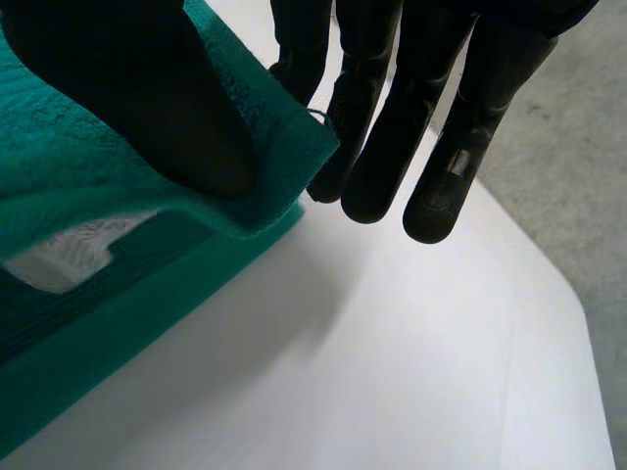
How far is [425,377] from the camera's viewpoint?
21.5 centimetres

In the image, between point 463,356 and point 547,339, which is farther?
point 547,339

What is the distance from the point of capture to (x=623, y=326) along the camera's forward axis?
512mm

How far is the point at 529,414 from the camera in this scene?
26.5 centimetres

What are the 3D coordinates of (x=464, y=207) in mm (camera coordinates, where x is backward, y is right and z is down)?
(-428, 172, -27)

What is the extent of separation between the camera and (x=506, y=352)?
0.292 m

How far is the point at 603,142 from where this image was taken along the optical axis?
1.486 ft

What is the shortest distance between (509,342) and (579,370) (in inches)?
5.13

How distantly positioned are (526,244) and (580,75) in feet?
0.677

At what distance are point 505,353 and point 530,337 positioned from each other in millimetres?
67

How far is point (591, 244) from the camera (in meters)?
0.498

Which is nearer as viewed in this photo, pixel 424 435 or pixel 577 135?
pixel 424 435

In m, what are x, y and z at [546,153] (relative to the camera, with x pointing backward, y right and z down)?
(-0.485, 0.299, -0.100)

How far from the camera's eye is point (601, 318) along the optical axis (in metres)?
0.520

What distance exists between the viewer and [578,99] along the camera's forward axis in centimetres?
45.0

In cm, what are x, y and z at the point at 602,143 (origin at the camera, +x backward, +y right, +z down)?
(-45.4, 34.7, -10.5)

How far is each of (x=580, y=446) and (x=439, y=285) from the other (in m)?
0.163

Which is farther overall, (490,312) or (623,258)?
(623,258)

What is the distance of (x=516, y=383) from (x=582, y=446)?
80mm

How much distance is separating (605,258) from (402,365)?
442mm

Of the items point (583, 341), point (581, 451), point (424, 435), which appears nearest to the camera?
point (424, 435)

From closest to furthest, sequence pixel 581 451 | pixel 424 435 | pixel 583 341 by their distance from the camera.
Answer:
pixel 424 435 < pixel 581 451 < pixel 583 341

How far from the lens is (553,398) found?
30.1 cm
